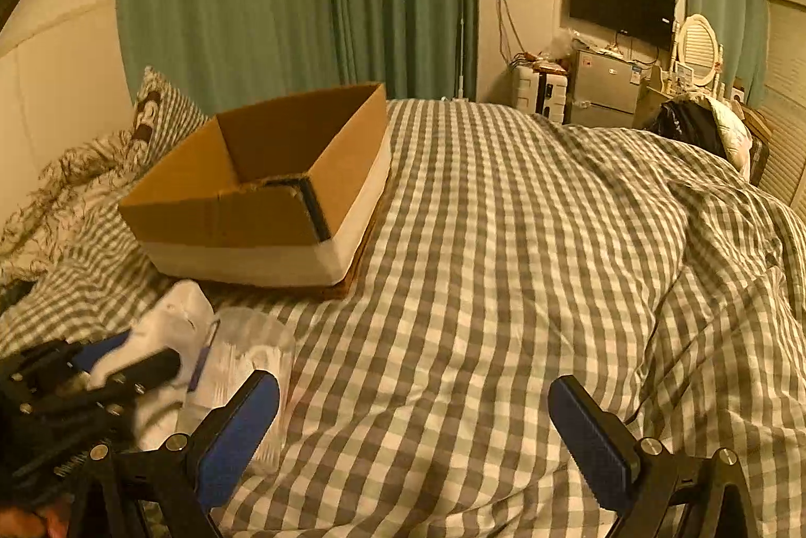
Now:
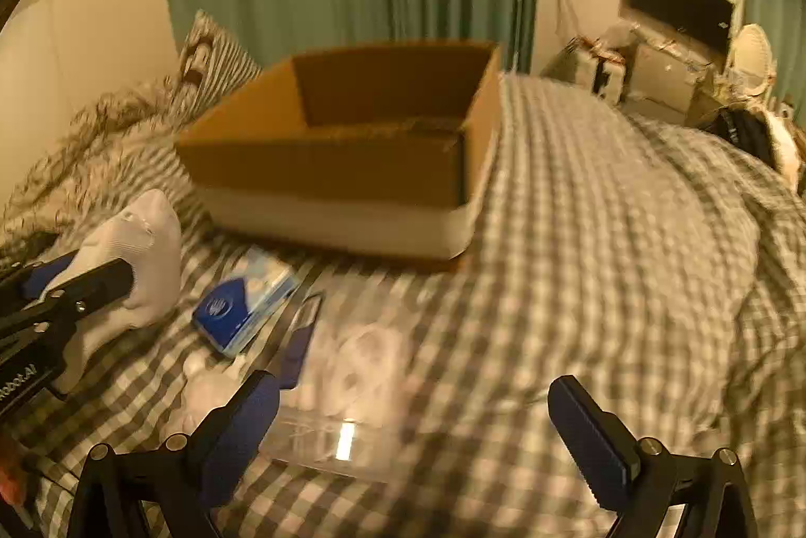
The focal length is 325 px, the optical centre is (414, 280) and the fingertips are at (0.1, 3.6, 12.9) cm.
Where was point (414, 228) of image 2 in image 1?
[297, 263]
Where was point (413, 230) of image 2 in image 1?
[296, 264]
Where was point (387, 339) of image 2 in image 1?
[272, 357]
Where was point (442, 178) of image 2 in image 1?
[300, 220]
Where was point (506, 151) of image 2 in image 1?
[405, 179]
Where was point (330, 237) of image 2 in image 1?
[241, 276]
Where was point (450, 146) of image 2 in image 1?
[296, 191]
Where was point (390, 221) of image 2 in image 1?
[277, 259]
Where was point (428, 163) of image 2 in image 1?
[288, 208]
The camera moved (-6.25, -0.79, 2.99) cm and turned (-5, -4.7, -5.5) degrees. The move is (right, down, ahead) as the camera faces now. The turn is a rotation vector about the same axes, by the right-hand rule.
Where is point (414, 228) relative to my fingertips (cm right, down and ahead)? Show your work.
Match in image 1: (297, 263)
Lens distortion: too large to triangulate
Depth by eye ≈ 18.7 cm
Right of the camera = (x - centre x) × depth / focal length = (414 - 414) × 18.7 / 325 = 0.0 cm
Down from the camera = (y - centre y) × depth / focal length = (228 - 280) × 18.7 / 325 = -3.0 cm
Offset = (right, down, depth) - fingertips = (0.0, -3.0, 18.7) - (0.1, 3.6, 12.9) = (-0.1, -6.6, 5.8) cm
Is that point where the fingertips would close? no
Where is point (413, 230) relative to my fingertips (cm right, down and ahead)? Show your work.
Match in image 1: (296, 264)
Lens distortion: too large to triangulate
Depth by eye ≈ 18.9 cm
Right of the camera = (x - centre x) × depth / focal length = (413 - 414) × 18.9 / 325 = -0.1 cm
Down from the camera = (y - centre y) × depth / focal length = (230 - 280) × 18.9 / 325 = -2.9 cm
Offset = (right, down, depth) - fingertips = (-0.1, -2.9, 18.9) - (0.1, 3.6, 12.9) = (-0.2, -6.5, 6.0) cm
Is that point where the fingertips would close? no
